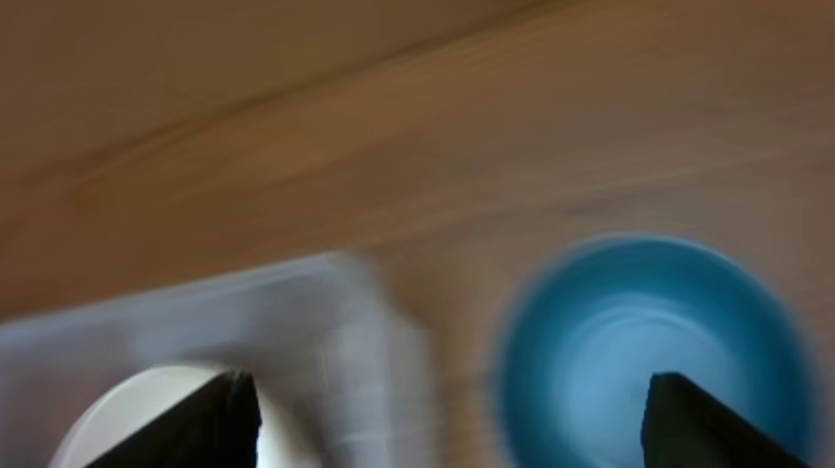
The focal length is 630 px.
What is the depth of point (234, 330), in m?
0.418
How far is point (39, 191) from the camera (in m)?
0.605
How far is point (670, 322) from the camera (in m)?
0.395
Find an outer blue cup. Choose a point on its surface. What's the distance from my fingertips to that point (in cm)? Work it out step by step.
Where the fingertips would meet: at (438, 410), depth: about 9.5 cm
Outer blue cup: at (645, 307), depth: about 40.3 cm
Forward = object depth - fingertip depth = 40.3 - 9.5 = 30.8 cm
Right of the fingertips: about 13.3 cm
Down from the fingertips: about 4.7 cm
Straight-line distance = sqrt(forward^2 + right^2 + down^2) = sqrt(30.8^2 + 13.3^2 + 4.7^2) = 33.9 cm
